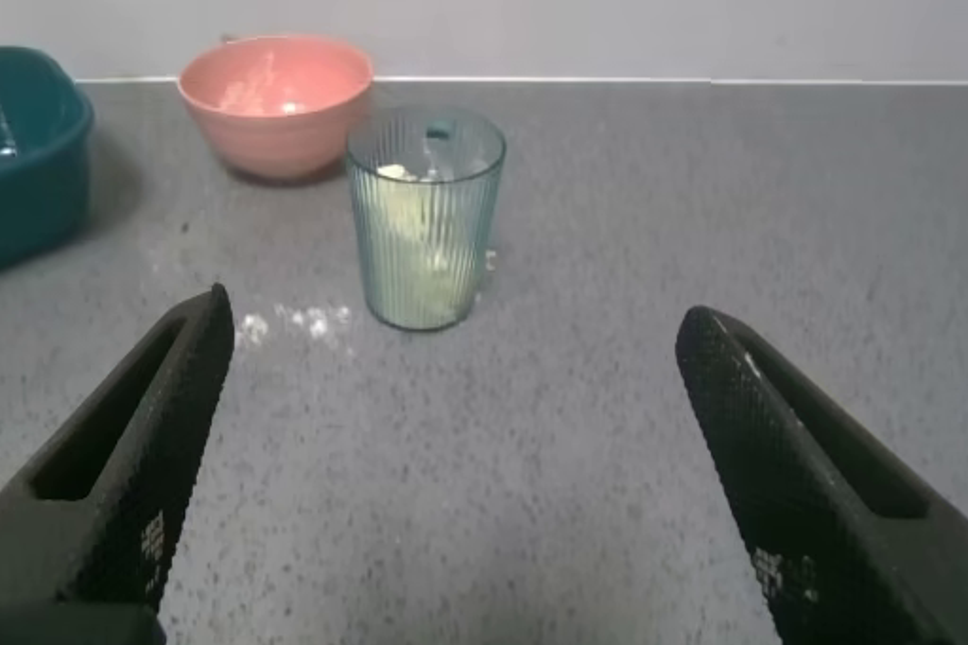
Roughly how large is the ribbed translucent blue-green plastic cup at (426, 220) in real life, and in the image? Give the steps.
True span ≈ 13.2 cm
Edges: (426, 106), (426, 330)
Apparent span = 330 − 106 = 224 px
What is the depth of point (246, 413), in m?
0.335
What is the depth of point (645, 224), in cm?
45.6
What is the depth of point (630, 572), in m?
0.274
